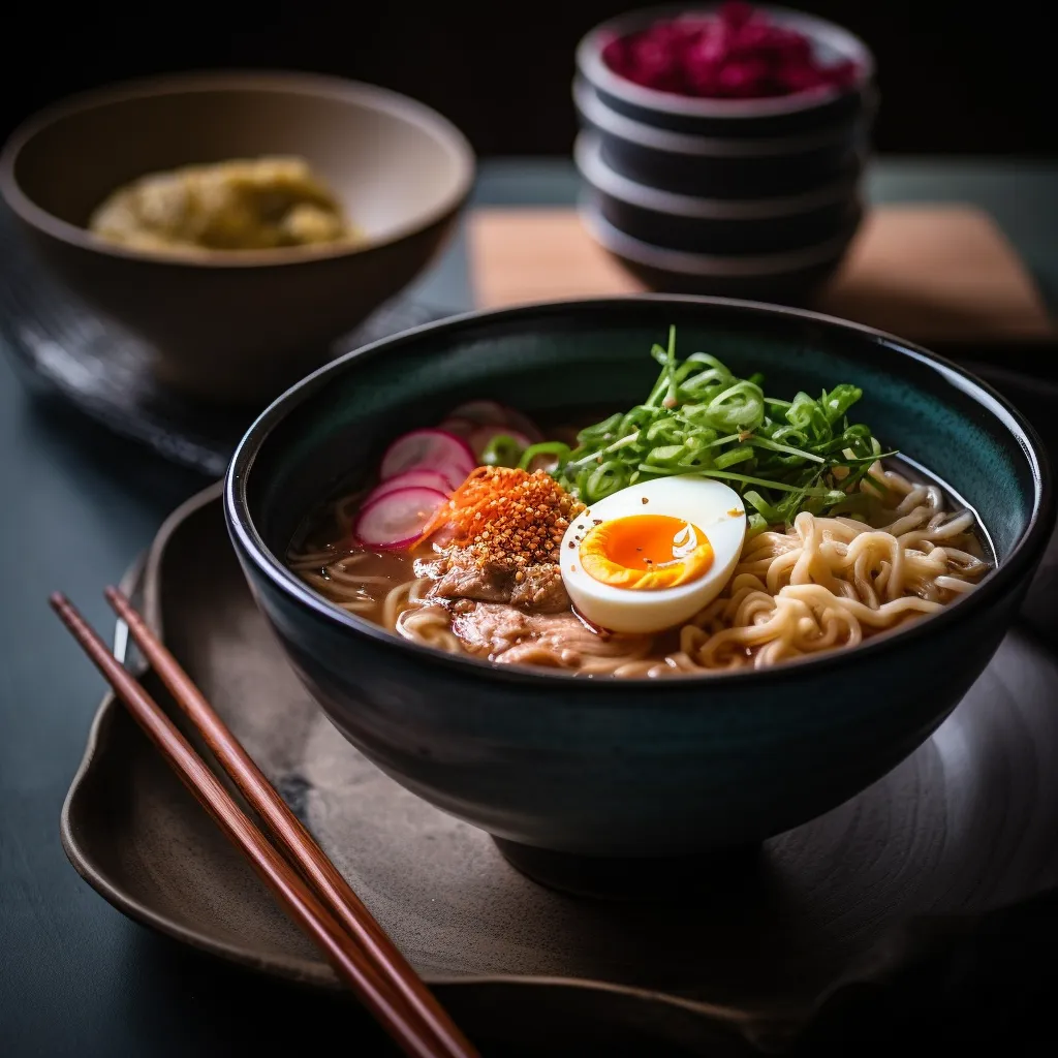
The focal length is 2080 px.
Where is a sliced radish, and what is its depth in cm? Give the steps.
Location: (398, 518)
Endpoints: (358, 538), (443, 493)
Size in pixels = sqrt((443 - 358)^2 + (538 - 493)^2) = 96 px
Real size ≈ 2.7 cm
Distance from the camera = focal length * real size / size in pixels = 2080 * 2.7 / 96 = 58.5 cm
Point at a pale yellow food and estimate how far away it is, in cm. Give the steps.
Location: (224, 209)
Endpoints: (93, 213), (341, 207)
Size in pixels = sqrt((341 - 93)^2 + (213 - 207)^2) = 248 px
Real size ≈ 9.3 cm
Distance from the camera = focal length * real size / size in pixels = 2080 * 9.3 / 248 = 78.0 cm
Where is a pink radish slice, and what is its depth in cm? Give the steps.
Location: (429, 455)
Endpoints: (382, 457), (473, 454)
Size in pixels = sqrt((473 - 382)^2 + (457 - 454)^2) = 91 px
Real size ≈ 2.5 cm
Distance from the camera = focal length * real size / size in pixels = 2080 * 2.5 / 91 = 57.1 cm
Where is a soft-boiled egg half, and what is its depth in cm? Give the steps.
Location: (653, 553)
Endpoints: (570, 595), (744, 505)
Size in pixels = sqrt((744 - 570)^2 + (595 - 505)^2) = 196 px
Real size ≈ 5.1 cm
Distance from the camera = focal length * real size / size in pixels = 2080 * 5.1 / 196 = 54.1 cm
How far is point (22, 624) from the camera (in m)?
0.646
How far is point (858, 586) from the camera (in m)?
0.533
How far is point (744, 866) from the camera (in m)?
0.515
